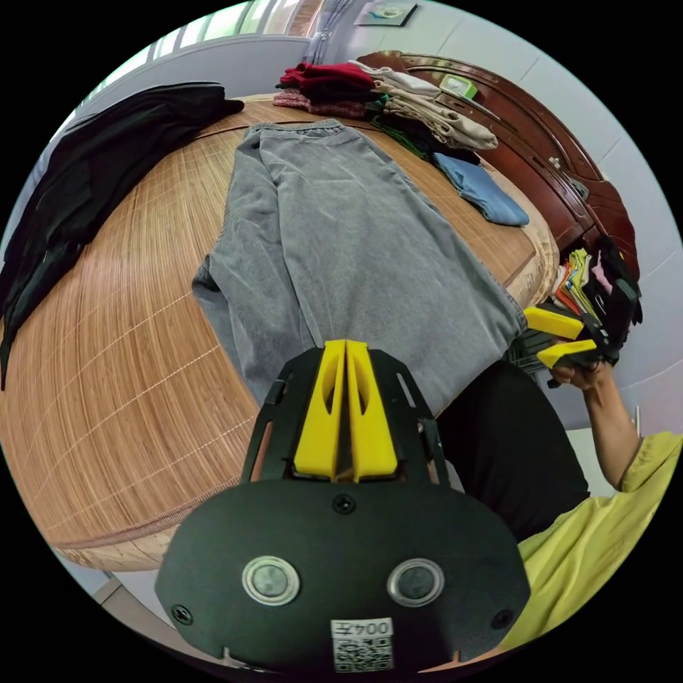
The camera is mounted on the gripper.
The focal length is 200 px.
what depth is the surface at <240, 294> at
roughly 231 millimetres
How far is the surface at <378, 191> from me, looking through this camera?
roughly 356 millimetres
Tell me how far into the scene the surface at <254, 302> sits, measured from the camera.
roughly 234 millimetres
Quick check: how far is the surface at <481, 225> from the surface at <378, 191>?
roughly 433 millimetres
